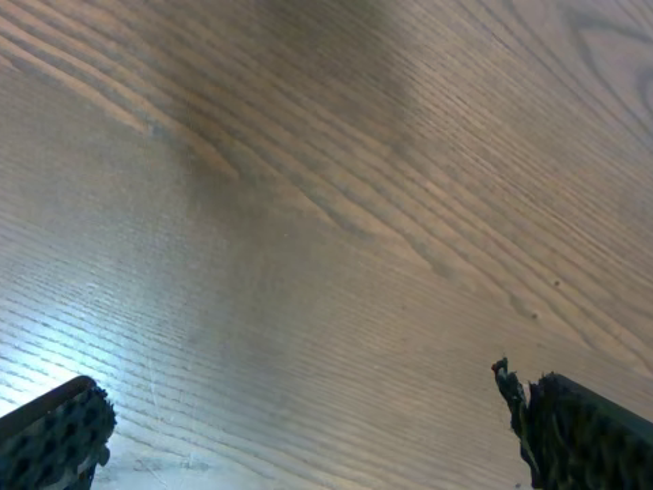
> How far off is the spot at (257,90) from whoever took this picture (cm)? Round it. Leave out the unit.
29
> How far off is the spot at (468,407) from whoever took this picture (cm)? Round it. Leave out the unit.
36
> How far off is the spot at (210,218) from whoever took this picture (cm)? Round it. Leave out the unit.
28
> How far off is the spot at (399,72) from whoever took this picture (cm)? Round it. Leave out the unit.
32
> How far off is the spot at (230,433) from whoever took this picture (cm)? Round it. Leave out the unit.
29
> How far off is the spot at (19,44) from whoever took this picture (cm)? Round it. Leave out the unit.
24
